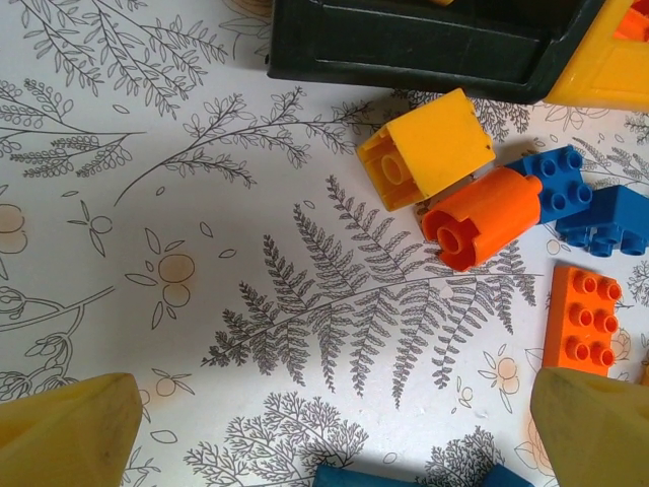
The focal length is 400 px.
> Moving the center of a region of interest from the blue lego at <619, 212> over to the yellow lego at <436, 144>, is the horizontal move to the right or left? Format: JSON
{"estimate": "left"}
> If this photo were flipped top to bottom, which half would the red-orange lego at <582, 322> appear in, left or right? Format: JSON
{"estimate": "right"}
> Would moving the yellow lego at <436, 144> leftward in the camera view bring it horizontally closer to the red-orange lego at <582, 322>? Format: JSON
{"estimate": "no"}
> In the camera's view, shifting the gripper which way, left or right, would widen the sideways gap to the blue lego at <619, 212>? Format: JSON
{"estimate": "left"}
> Suppose you tipped the photo onto its side so its top edge faced right. Which of the yellow lego at <436, 144> or the red-orange lego at <582, 322> would sit nearer the right edge? Format: JSON
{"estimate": "the yellow lego"}
